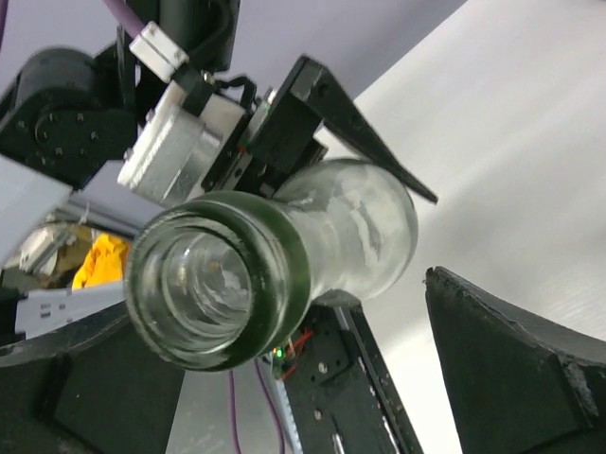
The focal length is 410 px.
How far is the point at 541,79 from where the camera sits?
457 millimetres

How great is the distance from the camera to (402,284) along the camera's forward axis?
0.476 metres

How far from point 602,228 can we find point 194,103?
0.379 m

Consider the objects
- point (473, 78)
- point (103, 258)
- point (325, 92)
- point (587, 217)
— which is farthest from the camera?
point (103, 258)

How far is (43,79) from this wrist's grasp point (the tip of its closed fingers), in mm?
205

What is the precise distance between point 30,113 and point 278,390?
42.0 cm

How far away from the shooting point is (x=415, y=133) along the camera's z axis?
1.783ft

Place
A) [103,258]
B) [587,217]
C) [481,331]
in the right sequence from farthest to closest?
1. [103,258]
2. [587,217]
3. [481,331]

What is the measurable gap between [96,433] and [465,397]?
3.54 inches

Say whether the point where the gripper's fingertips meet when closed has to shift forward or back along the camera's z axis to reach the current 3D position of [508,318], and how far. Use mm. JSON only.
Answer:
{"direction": "back", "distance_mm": 57}

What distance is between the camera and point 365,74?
0.665 metres

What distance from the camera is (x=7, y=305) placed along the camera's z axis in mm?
373

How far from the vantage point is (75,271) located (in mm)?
1307

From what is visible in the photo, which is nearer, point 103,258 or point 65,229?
point 103,258

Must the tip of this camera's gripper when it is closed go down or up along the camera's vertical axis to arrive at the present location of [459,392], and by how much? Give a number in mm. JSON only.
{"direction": "down", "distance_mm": 30}

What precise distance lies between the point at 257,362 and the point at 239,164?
0.408 m

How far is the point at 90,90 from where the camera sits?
0.246 m

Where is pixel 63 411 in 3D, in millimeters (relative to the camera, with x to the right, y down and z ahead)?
(-41, 32, 71)

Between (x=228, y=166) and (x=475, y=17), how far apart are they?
493mm

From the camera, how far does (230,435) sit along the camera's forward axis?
55.3 cm

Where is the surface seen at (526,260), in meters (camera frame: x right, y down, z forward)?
(0.223, 0.033, 0.398)

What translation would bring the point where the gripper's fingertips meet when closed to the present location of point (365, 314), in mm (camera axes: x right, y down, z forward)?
(73, 89, 343)

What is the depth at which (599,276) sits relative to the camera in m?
0.355

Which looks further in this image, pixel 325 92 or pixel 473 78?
pixel 473 78

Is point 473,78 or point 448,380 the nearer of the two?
point 448,380

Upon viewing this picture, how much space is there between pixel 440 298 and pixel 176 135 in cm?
12.1

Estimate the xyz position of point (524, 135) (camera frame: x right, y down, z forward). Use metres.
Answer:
(0.246, -0.102, 0.446)
